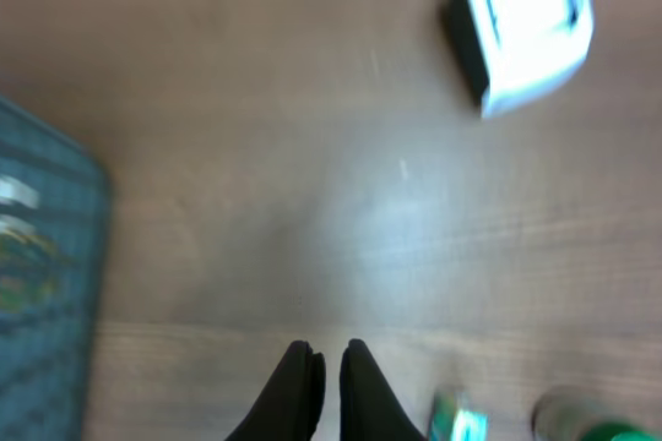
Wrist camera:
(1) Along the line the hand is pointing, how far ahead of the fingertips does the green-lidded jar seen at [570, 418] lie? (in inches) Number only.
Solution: 5.8
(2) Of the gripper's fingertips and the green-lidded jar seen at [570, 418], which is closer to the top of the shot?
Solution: the gripper's fingertips
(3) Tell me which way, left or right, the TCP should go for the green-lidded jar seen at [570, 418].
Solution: right
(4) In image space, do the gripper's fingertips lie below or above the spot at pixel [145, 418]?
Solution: above
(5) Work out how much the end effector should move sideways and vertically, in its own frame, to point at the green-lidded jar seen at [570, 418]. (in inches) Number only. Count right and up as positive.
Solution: (8.1, -8.3)
